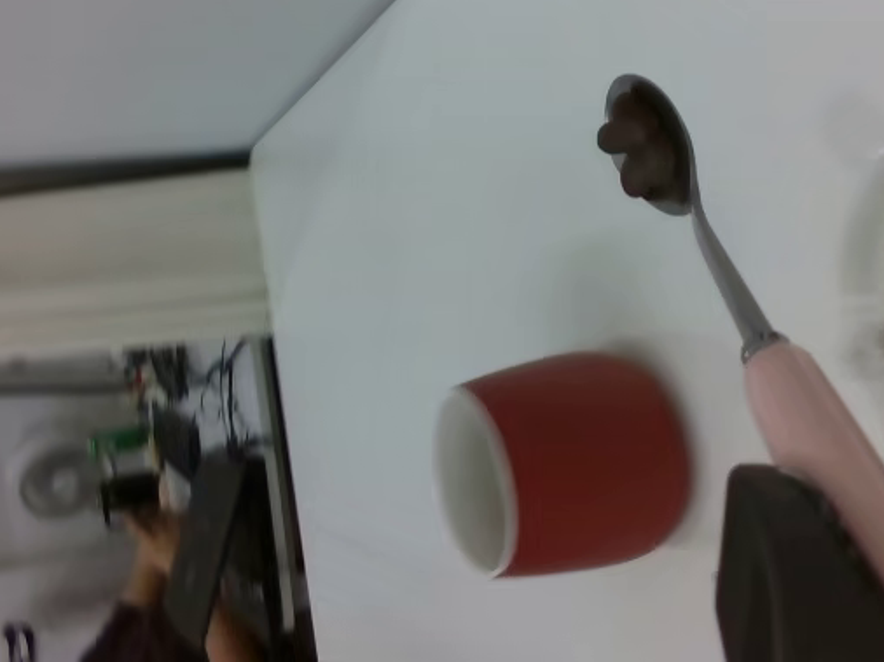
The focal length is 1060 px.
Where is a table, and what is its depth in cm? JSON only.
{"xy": [572, 16], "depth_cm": 48.1}
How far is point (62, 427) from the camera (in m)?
3.062
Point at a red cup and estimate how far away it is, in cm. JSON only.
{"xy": [563, 462], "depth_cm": 41.3}
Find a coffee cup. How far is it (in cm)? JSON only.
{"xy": [598, 462], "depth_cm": 41.9}
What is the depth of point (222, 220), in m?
1.049
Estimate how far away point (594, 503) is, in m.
0.417
